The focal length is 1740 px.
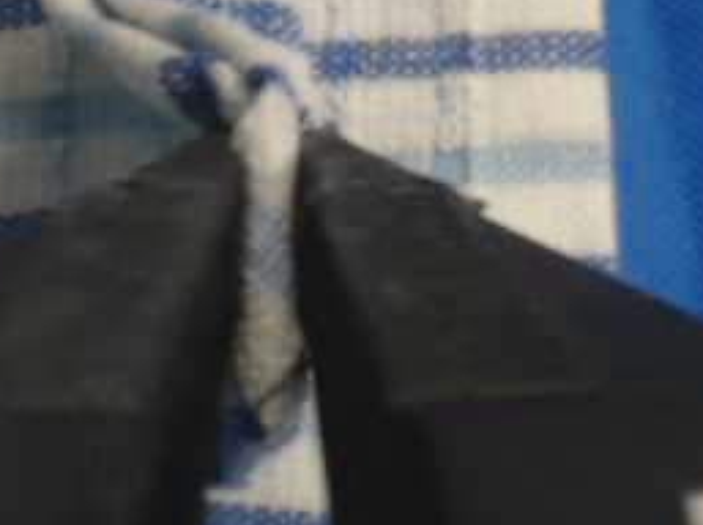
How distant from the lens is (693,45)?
0.218m

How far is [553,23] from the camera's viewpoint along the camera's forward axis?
205mm

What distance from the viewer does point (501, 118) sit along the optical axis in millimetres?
203

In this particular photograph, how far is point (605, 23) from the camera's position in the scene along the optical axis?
216 mm

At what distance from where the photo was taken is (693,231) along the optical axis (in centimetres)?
21.5

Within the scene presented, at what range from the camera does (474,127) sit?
0.662 feet

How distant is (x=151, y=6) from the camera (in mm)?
170

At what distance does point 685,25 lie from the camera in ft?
0.717
